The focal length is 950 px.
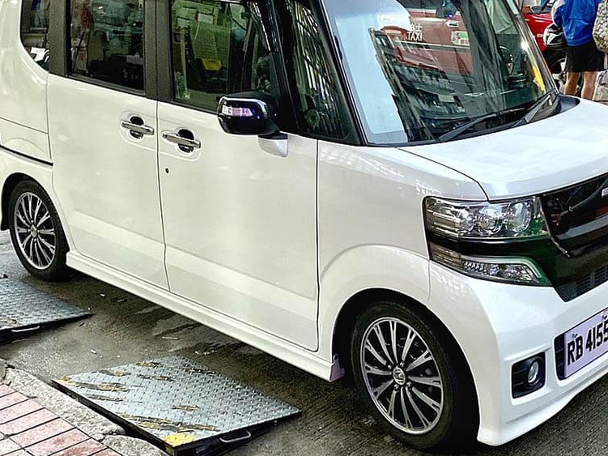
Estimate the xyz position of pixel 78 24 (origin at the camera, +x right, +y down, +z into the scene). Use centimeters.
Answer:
(-121, -109, 514)

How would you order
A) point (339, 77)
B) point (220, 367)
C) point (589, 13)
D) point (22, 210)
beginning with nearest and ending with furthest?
point (339, 77)
point (220, 367)
point (22, 210)
point (589, 13)

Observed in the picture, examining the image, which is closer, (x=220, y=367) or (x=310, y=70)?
(x=310, y=70)

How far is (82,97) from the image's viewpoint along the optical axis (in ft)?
16.7

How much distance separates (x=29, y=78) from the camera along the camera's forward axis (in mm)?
5466

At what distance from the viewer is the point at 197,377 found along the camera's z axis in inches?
181

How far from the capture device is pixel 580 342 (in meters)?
3.73

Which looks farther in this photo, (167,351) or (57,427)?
(167,351)

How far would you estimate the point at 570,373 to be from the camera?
12.2 feet

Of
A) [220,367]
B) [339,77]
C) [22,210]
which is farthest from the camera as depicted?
[22,210]

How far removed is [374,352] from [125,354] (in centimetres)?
161

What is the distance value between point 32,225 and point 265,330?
2.12 meters

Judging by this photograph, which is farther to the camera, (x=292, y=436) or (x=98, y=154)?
(x=98, y=154)

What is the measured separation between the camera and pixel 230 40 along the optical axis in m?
4.31

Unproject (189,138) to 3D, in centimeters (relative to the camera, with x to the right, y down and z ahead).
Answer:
(-54, -42, 451)

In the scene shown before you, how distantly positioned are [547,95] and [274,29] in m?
1.39

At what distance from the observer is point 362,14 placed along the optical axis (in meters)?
4.02

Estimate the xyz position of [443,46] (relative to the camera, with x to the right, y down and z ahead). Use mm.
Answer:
(615, -801, 4168)

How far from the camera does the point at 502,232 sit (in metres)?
3.53

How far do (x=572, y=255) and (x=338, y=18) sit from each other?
1369mm

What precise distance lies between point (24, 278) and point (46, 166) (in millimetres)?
953

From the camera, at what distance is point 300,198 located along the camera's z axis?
406 centimetres

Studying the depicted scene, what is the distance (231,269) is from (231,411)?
25.9 inches
